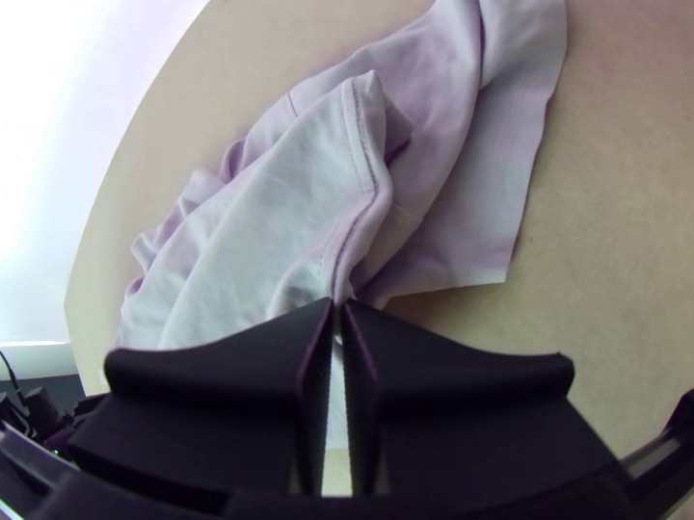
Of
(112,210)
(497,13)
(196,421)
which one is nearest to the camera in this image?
(196,421)

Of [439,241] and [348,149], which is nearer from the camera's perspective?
[348,149]

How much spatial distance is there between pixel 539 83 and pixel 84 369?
3.013 ft

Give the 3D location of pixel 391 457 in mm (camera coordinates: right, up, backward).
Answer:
(5, -24, -35)

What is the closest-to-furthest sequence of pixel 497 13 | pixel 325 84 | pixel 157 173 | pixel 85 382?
pixel 497 13
pixel 325 84
pixel 157 173
pixel 85 382

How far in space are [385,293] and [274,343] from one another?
0.298 ft

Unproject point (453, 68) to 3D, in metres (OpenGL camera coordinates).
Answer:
(0.051, 0.088, -0.130)

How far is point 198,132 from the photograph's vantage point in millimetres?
264

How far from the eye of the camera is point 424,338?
6.8cm

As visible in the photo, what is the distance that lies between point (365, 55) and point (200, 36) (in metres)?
0.252

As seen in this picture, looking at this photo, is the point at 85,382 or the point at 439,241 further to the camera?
the point at 85,382

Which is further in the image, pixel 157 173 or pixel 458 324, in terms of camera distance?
pixel 157 173

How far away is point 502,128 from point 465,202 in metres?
0.039

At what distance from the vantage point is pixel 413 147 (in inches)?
5.57

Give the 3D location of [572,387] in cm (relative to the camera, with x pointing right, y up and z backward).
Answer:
(10.8, -6.6, -12.5)

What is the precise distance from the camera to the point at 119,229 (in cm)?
37.4

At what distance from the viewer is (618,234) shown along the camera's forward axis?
11.2cm

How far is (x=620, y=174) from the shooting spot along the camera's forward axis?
0.359ft

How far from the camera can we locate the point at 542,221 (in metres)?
0.132

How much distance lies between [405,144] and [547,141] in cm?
6.9

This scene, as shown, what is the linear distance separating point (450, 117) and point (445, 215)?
44mm

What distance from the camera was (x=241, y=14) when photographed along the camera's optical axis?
0.777 feet

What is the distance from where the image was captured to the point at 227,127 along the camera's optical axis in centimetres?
24.1
